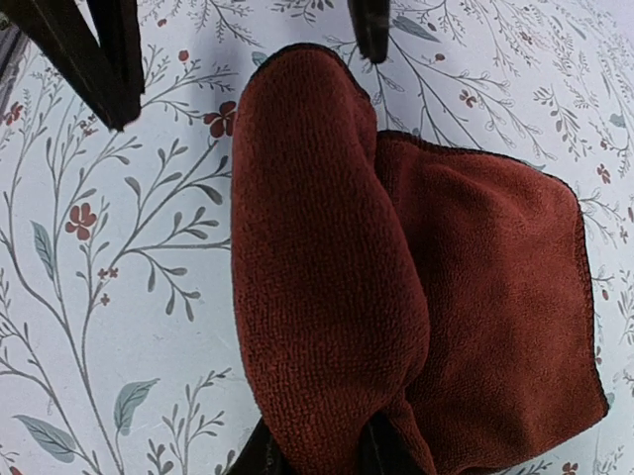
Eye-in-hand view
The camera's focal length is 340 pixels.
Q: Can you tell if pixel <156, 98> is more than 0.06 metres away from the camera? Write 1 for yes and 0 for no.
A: 1
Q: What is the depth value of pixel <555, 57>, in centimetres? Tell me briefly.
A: The depth of pixel <555, 57> is 21.0 centimetres.
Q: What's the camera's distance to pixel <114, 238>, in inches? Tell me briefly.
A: The camera is separated from pixel <114, 238> by 4.6 inches.
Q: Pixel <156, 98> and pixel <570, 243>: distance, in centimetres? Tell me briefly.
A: Pixel <156, 98> and pixel <570, 243> sit about 22.7 centimetres from each other.
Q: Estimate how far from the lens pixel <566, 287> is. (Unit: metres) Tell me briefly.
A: Pixel <566, 287> lies at roughly 0.144 metres from the camera.
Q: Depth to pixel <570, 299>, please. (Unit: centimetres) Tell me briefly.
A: Pixel <570, 299> appears at a camera distance of 14.3 centimetres.
